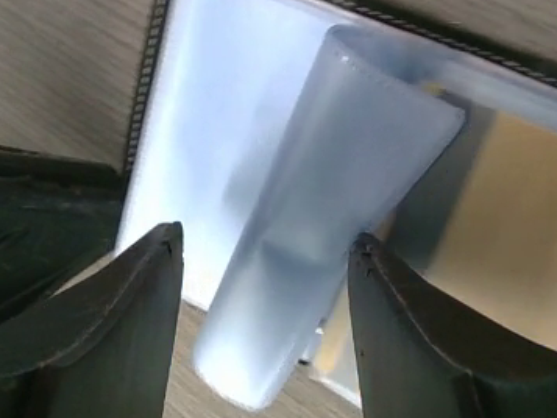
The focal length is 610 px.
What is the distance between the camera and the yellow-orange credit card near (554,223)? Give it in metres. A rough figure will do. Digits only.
0.13
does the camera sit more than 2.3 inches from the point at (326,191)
Yep
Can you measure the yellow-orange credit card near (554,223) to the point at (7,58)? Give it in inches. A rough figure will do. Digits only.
7
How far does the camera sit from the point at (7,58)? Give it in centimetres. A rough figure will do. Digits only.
22
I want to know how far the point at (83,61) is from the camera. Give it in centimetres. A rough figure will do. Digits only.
20
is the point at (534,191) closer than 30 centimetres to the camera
Yep
